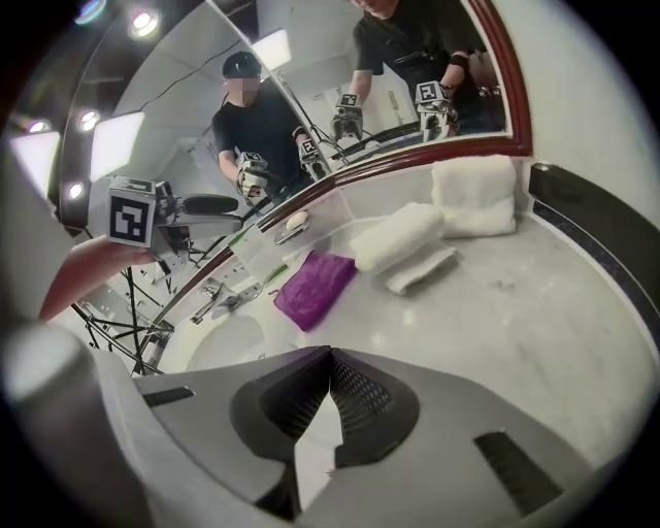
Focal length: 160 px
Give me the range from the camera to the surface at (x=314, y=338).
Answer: Approx. 22.5 cm.
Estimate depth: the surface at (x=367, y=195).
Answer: Approx. 32.8 cm.
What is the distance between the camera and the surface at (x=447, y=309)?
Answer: Approx. 15.7 cm.
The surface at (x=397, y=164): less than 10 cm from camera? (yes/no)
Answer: No.
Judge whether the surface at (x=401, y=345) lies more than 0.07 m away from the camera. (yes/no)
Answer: Yes.
